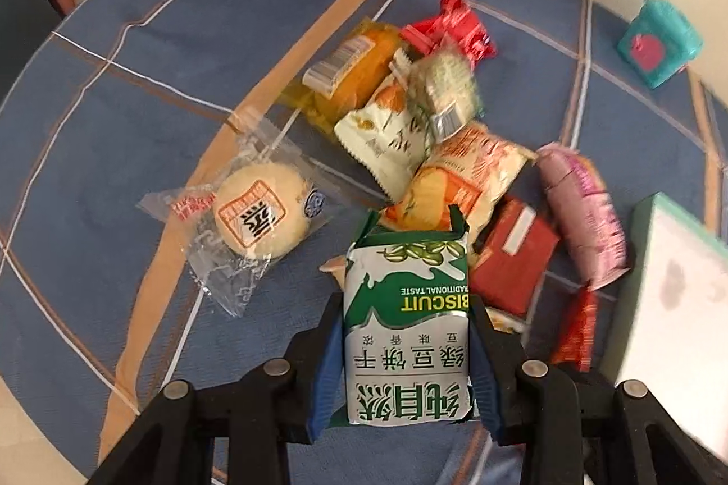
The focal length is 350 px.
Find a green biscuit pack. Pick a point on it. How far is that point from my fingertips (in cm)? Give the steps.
Where the fingertips would meet: pixel (399, 301), depth ≈ 13.1 cm
Green biscuit pack: pixel (405, 281), depth ≈ 10.0 cm
Ahead = object depth - fingertip depth = 10.0 - 13.1 = -3.1 cm
Right of the fingertips ≈ 0.2 cm
Down from the fingertips ≈ -1.4 cm
Total distance = sqrt(ahead^2 + right^2 + down^2) = sqrt((-3.1)^2 + 0.2^2 + (-1.4)^2) = 3.4 cm
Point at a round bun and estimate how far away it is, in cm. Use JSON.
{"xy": [265, 205], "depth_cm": 15.7}
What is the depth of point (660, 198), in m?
0.217
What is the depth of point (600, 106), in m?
0.271
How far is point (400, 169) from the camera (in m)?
0.214
